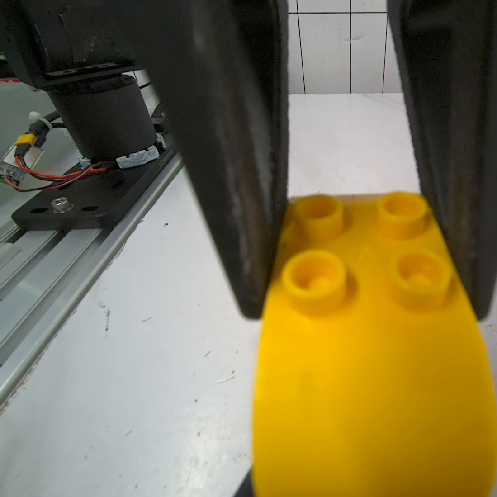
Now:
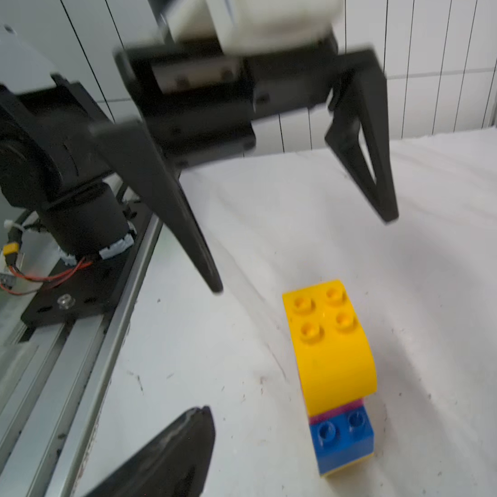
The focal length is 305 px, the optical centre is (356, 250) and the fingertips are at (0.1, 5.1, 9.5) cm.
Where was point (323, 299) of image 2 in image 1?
[376, 211]
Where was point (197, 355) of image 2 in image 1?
[188, 300]
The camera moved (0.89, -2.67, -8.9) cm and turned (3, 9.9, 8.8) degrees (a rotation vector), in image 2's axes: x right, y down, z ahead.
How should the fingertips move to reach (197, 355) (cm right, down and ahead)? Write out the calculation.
Match in image 1: (188, 300)
Lens distortion: small
Corrected for the turn = (188, 300) rotated by (-3, -9.9, -8.8) degrees = (121, 357)
Parallax in x = 121 - 197 = -76 px
Pixels from centre = 121 - 356 = -235 px
Depth = (focal length * move right - pixels from centre * move ahead) / parallax = (305 * 0.89 - (-235) * (-8.9)) / (-76) = (271.45 - 2091.5) / (-76) = -1820.05 / (-76) = 23.9 cm
Right of the camera: about -12.4 cm
Down from the camera: about 7.7 cm
Offset = (right, down, depth) - fingertips = (-12.4, 7.7, 23.9) - (0.1, 5.1, 9.5) = (-12.5, 2.6, 14.4) cm
If I closed now, would that point be between the fingertips? no
